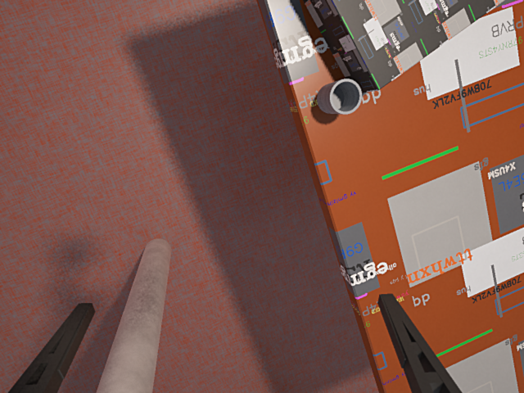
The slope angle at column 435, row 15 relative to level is 0 deg.
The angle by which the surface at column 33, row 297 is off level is 0 deg.
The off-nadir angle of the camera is 17 deg.
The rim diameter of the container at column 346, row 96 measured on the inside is 0.026 metres.
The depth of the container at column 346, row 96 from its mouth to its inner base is 0.032 metres.
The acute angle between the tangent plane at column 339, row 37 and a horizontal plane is 90 deg.
